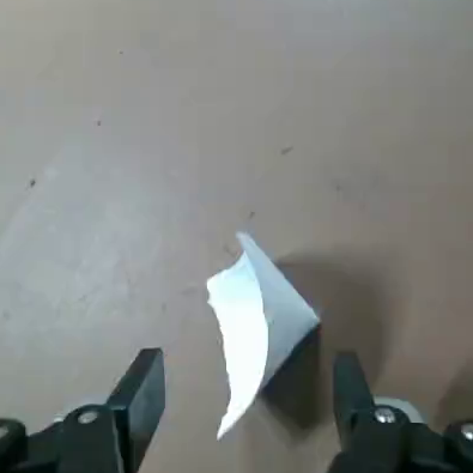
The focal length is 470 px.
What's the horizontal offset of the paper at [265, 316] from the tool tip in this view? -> Approximately 0.5 cm to the right.
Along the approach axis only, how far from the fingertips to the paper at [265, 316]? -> I'd say 0.9 cm.
